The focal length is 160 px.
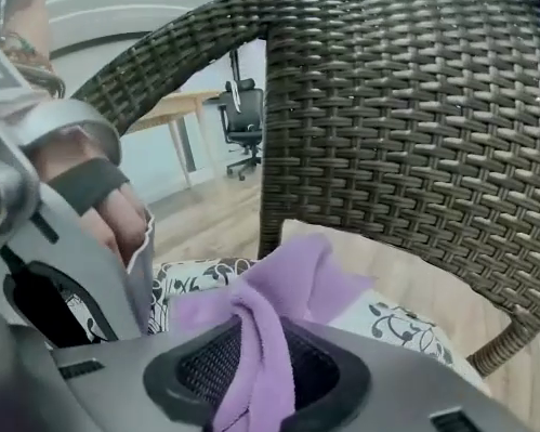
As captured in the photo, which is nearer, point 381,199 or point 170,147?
point 381,199

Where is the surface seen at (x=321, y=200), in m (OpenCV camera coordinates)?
(0.039, -0.012, 0.121)

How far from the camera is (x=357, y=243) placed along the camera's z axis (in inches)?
4.64

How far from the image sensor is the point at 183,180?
5.029 ft

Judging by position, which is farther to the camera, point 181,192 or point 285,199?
point 181,192

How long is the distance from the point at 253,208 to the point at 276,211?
90.8 centimetres

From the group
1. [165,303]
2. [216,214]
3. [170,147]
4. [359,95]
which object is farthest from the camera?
[170,147]

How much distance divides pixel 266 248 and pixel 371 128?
12.9 centimetres

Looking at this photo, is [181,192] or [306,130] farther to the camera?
[181,192]

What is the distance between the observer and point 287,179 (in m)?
0.126

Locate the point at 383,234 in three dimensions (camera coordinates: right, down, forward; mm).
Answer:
(81, 11, 105)

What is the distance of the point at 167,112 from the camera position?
26.04 inches

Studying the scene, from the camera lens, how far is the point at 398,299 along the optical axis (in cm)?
9.7

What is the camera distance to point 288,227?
144 millimetres

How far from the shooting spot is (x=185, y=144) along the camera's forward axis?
156.5 centimetres

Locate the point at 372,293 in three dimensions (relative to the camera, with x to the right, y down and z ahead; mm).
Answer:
(80, 58, 107)

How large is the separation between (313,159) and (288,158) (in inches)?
0.72

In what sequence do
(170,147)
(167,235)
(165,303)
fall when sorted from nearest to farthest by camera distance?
(165,303), (167,235), (170,147)

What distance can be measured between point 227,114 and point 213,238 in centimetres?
147.6

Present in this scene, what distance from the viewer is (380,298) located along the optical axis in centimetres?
10.2

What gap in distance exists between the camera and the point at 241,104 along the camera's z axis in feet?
5.414

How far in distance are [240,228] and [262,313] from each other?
775mm

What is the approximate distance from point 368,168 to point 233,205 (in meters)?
1.051
